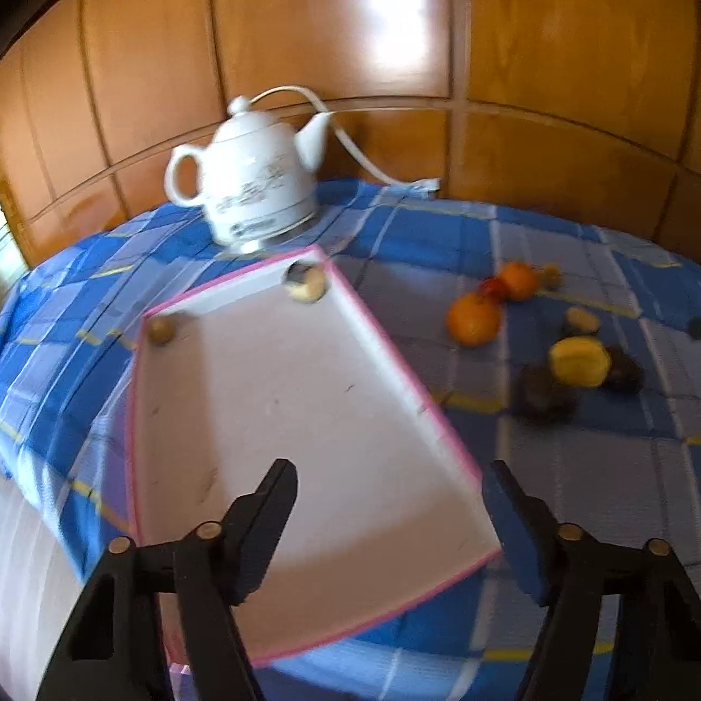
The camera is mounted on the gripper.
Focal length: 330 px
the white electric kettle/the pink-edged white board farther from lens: The white electric kettle.
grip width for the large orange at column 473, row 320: 43 mm.
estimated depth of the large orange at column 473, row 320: 239 mm.
